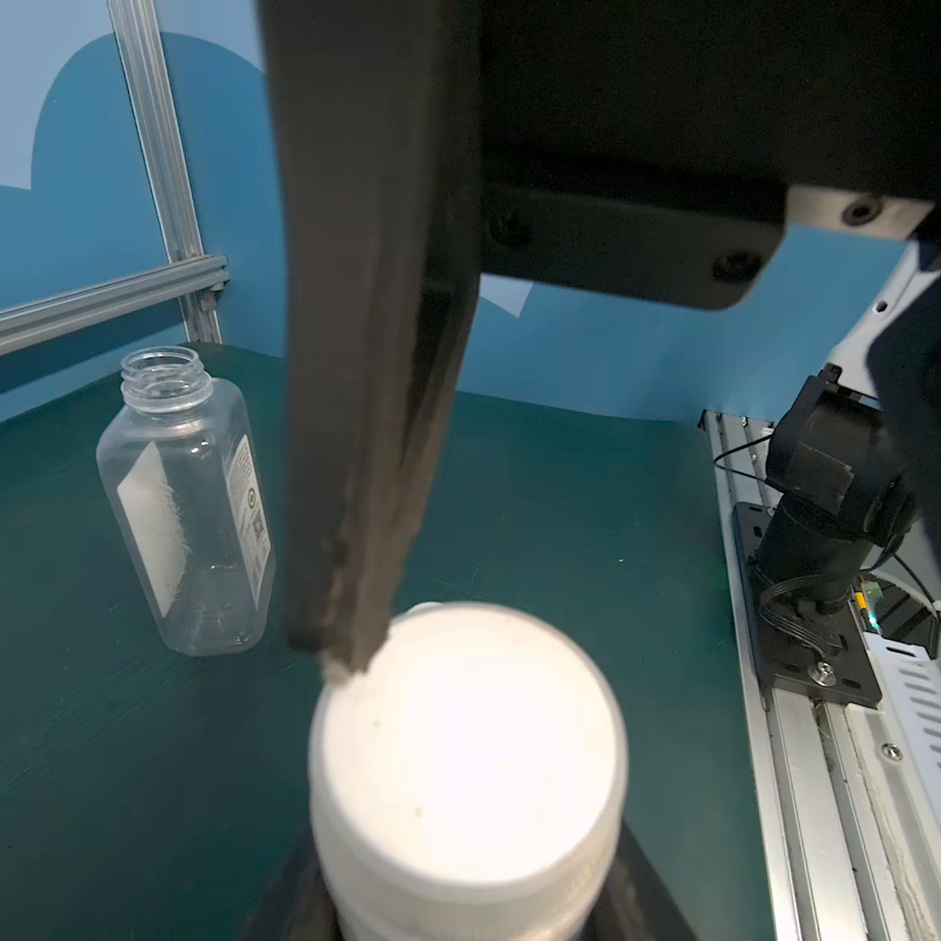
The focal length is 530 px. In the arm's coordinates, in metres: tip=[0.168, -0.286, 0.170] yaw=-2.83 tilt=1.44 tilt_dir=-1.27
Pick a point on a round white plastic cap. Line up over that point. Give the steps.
Round white plastic cap: pixel (463, 765)
Spot straight below the gripper: (473, 812)
Offset right in the picture ≈ -0.004 m
Offset up in the picture ≈ -0.015 m, ignoring height (the point only appears above the landing spot because of the viewpoint)
Picture right, in the arm's axes = (cos(yaw), sin(yaw)) = (cos(-2.83), sin(-2.83)) = (-0.952, -0.307)
Picture up, in the arm's axes = (-sin(yaw), cos(yaw)) = (0.307, -0.952)
Move = offset right · picture right + offset up · picture up = -0.004 · (-0.952, -0.307) + (-0.015) · (0.307, -0.952) = (-0.001, 0.016) m
Goal = tip + move = (0.168, -0.286) + (-0.001, 0.016) = (0.167, -0.270) m
Distance to move = √((-0.001)² + 0.016²) = 0.016 m
Lined up to begin with (within 0.02 m)? 0.016 < 0.02, so yes
